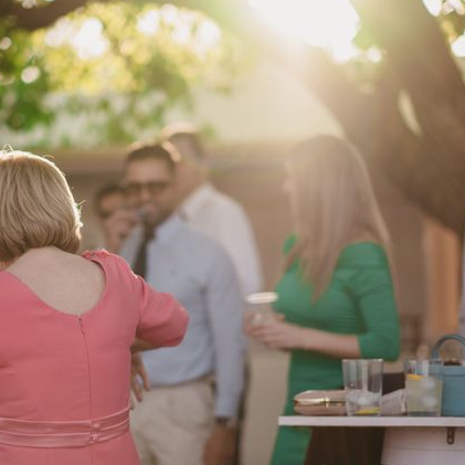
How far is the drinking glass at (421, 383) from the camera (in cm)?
416.2
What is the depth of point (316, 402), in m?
4.316
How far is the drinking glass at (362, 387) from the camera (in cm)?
421.9
